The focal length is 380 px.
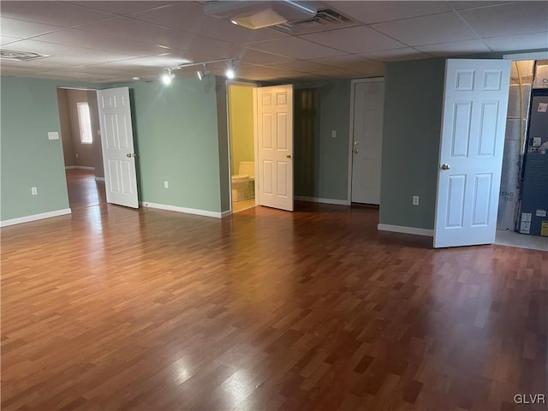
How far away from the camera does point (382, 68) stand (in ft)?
17.1

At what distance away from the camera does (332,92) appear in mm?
6699

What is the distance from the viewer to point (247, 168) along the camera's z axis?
7.93 metres

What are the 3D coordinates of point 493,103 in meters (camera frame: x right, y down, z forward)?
(2.42, -1.13, 4.21)

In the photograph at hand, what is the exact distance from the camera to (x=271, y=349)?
2.52m

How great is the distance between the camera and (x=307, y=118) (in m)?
7.08

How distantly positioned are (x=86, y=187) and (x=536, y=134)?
8776 millimetres

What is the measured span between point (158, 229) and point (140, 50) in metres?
2.58

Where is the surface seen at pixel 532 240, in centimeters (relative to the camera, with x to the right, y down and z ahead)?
(320, 43, 475)

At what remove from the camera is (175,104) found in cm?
619

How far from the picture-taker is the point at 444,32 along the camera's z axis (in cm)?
312

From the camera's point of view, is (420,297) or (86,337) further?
(420,297)

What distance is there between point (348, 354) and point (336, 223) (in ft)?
10.9

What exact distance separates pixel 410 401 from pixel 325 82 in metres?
5.68

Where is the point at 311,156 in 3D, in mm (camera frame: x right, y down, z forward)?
(697, -921, 7168)

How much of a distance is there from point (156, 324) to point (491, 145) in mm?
3968

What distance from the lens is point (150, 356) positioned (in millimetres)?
2465

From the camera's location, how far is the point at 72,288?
350 centimetres

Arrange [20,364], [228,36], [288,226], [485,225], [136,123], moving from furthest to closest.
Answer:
[136,123] > [288,226] > [485,225] > [228,36] > [20,364]

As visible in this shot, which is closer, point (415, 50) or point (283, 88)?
point (415, 50)

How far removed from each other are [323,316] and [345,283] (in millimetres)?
664

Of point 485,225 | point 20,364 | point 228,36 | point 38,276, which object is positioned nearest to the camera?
point 20,364

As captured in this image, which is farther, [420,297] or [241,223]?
[241,223]
